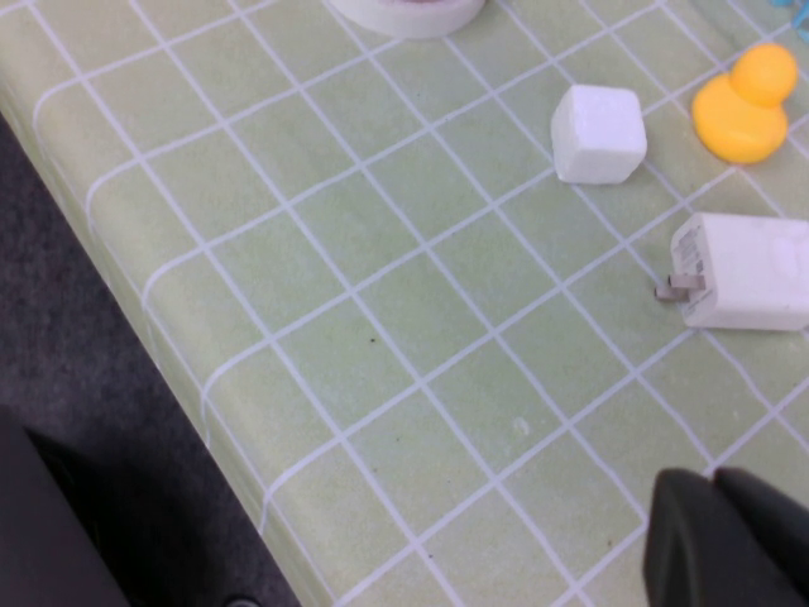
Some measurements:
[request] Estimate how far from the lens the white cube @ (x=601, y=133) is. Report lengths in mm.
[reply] Approximately 338 mm.
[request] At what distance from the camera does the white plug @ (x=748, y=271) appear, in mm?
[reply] Approximately 321 mm.
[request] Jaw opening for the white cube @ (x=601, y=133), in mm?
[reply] 42 mm wide.
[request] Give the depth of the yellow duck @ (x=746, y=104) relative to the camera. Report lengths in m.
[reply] 0.363 m, roughly.
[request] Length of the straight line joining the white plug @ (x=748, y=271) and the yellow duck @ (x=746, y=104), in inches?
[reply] approx 3.7 in
